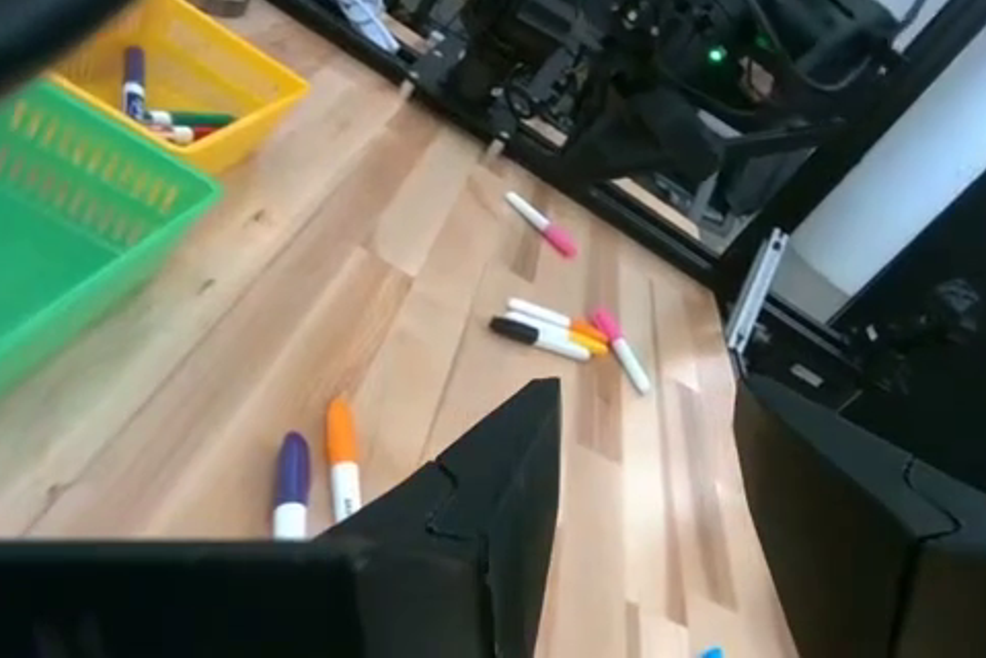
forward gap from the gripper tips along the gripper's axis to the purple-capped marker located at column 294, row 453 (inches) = 6.1
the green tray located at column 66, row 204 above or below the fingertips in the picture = above
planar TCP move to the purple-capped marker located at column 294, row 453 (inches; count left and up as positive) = [+5.7, -4.4]
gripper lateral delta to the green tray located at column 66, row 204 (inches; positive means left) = +10.4
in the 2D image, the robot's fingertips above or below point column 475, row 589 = above
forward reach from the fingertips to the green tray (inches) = 8.4
